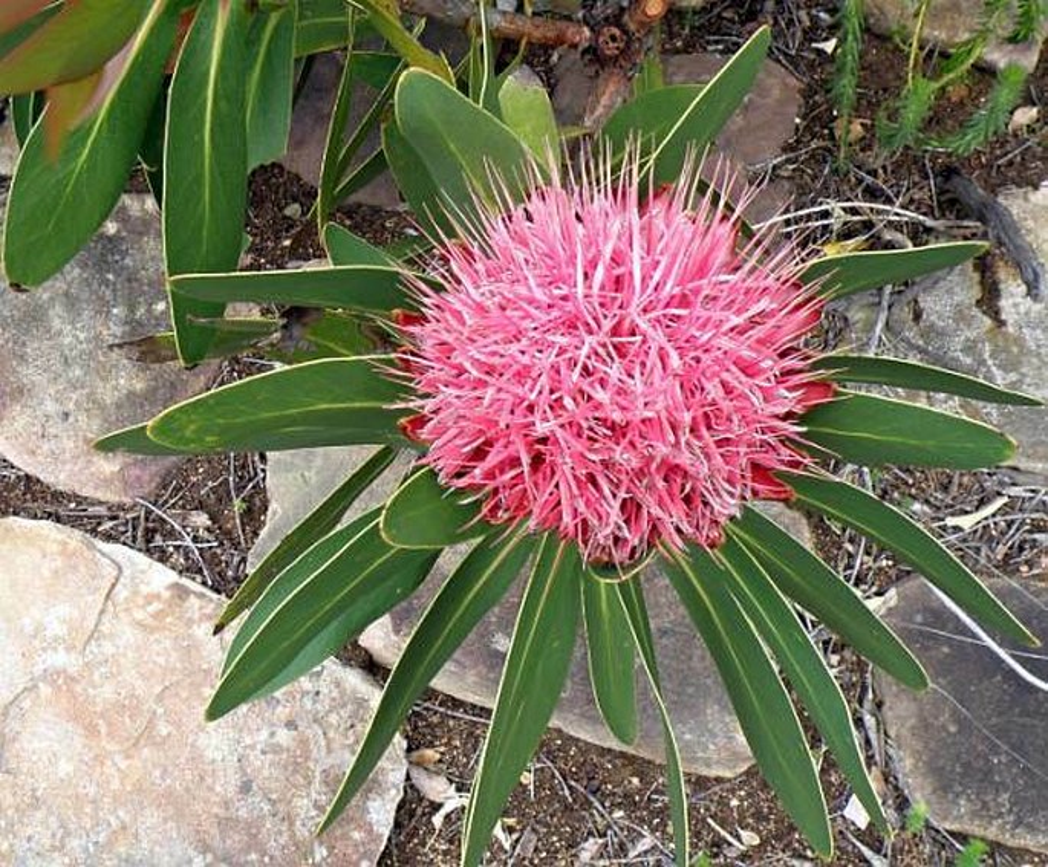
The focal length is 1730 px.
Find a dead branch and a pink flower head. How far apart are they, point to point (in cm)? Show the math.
Dead branch: pixel (998, 228), depth ~ 66.7 cm
Pink flower head: pixel (612, 366), depth ~ 44.1 cm
Gap across the image ~ 17.2 cm
Depth gap = 66.7 - 44.1 = 22.6 cm
Total distance = sqrt(gap across the image**2 + depth gap**2) = sqrt(17.2**2 + 22.6**2) = 28.4 cm
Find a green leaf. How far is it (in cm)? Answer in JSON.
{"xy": [755, 691], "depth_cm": 54.0}
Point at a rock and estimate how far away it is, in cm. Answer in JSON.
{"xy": [493, 636], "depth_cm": 69.2}
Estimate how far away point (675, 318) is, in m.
0.45
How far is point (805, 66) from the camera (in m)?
0.70
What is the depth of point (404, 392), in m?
0.49
